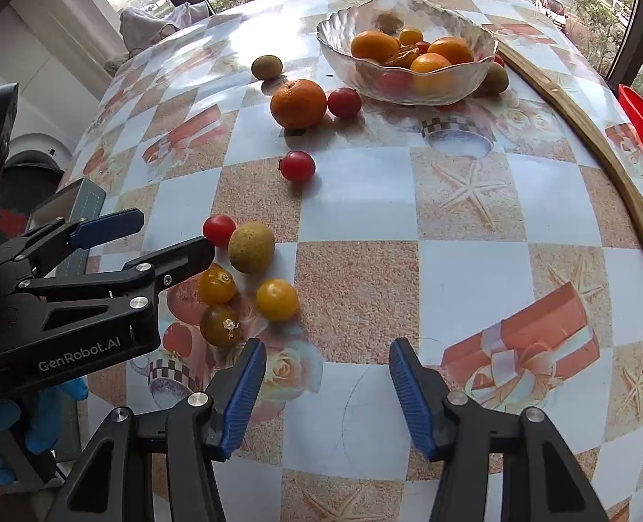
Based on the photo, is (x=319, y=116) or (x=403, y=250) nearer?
(x=403, y=250)

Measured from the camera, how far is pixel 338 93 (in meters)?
0.16

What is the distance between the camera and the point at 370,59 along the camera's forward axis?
16.4cm

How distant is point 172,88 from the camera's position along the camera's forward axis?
0.26 m

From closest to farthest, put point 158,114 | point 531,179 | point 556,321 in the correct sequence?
point 556,321 → point 531,179 → point 158,114

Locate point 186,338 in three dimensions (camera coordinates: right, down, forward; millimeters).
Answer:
(-85, 48, 156)

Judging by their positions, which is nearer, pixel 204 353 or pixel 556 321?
pixel 556 321

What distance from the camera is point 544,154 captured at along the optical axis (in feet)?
0.45

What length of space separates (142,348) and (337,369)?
90 mm

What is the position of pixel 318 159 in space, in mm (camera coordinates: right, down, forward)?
(-2, -65, 171)

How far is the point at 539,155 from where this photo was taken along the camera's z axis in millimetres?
137

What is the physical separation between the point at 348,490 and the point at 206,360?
110 mm

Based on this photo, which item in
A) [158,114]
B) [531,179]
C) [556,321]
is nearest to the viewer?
[556,321]

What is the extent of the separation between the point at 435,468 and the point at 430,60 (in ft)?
0.78

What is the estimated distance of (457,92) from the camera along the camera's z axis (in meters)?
0.14

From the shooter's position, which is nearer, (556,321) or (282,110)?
(556,321)

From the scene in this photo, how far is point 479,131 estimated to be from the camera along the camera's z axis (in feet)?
0.50

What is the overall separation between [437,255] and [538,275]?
6.1 cm

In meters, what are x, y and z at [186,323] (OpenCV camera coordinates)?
(-0.085, 0.039, 0.159)

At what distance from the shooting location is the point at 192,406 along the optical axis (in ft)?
0.22

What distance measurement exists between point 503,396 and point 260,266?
14.4 centimetres

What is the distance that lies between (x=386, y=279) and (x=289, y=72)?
0.21 m

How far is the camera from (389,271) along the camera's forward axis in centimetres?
14.0
